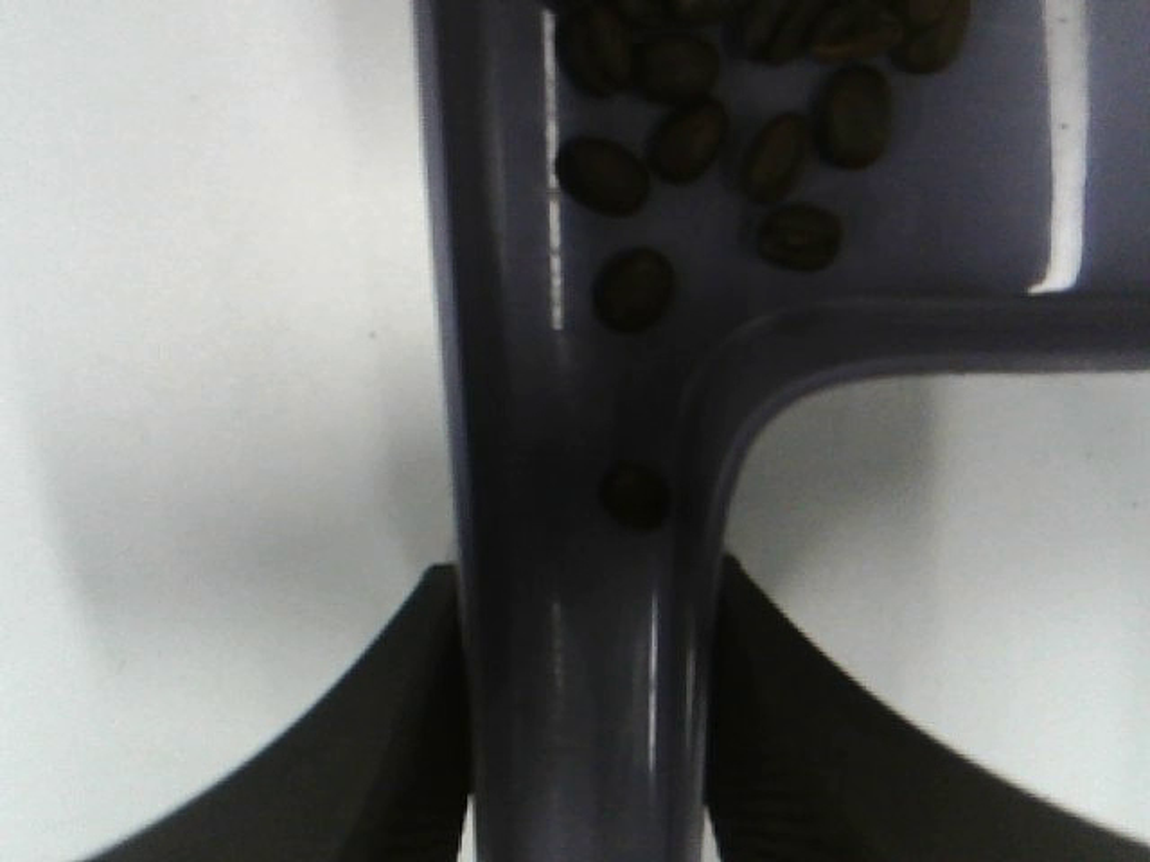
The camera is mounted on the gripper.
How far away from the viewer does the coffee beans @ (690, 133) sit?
116 mm
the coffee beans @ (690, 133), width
12 mm
